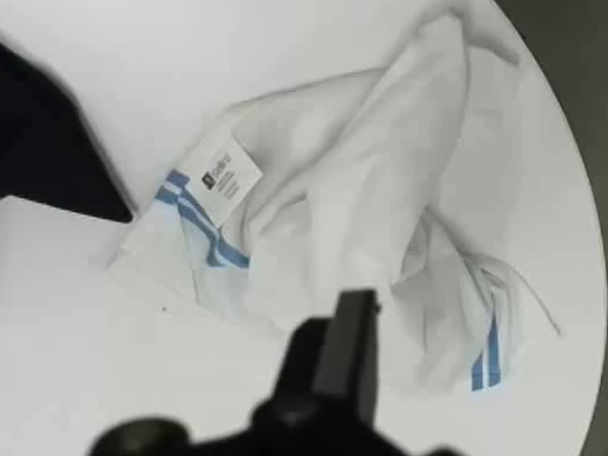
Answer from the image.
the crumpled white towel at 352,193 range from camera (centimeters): 49
